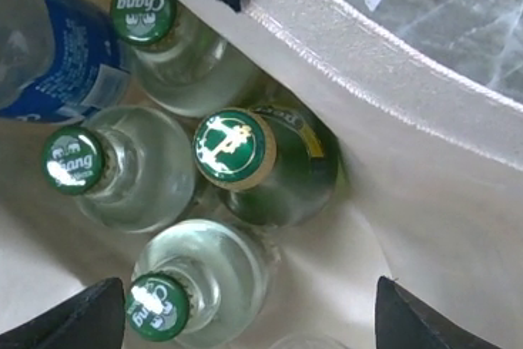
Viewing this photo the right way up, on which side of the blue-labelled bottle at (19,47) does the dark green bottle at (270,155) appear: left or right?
right
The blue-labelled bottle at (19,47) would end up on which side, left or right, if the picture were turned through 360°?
left
